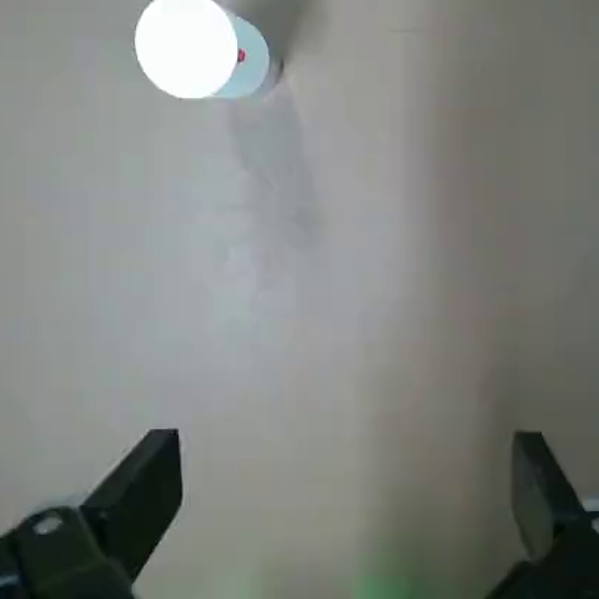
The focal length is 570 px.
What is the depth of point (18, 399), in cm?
57.8
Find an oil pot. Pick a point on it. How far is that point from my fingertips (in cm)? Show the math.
Where the fingertips would meet: pixel (350, 440), depth ≈ 15.6 cm
Oil pot: pixel (189, 43), depth ≈ 32.6 cm
Forward = object depth - fingertip depth = 32.6 - 15.6 = 17.0 cm
Right of the fingertips ≈ -10.2 cm
Down from the fingertips ≈ -17.3 cm
Distance = sqrt(forward^2 + right^2 + down^2) = sqrt(17.0^2 + (-10.2)^2 + (-17.3)^2) = 26.3 cm
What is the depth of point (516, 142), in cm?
52.3
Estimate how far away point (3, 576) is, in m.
0.092
